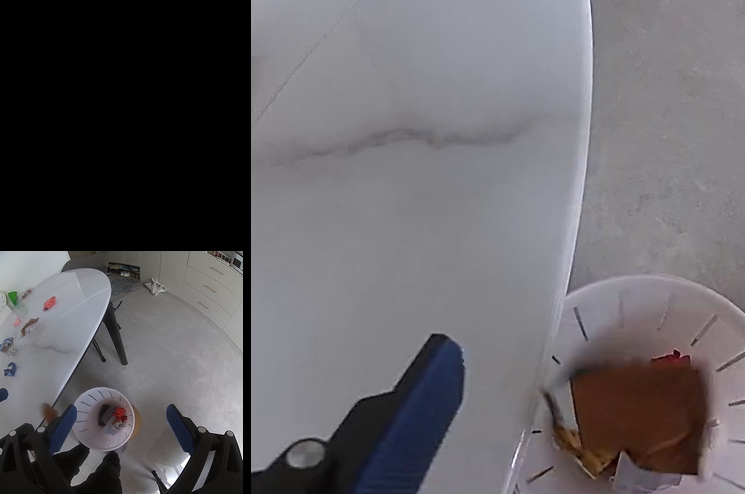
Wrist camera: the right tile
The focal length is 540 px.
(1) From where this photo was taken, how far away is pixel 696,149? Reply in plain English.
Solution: 1053 mm, roughly.
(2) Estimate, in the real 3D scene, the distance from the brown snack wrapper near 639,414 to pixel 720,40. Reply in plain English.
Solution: roughly 958 mm
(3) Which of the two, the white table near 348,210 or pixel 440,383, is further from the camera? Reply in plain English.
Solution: The white table near 348,210 is deeper.
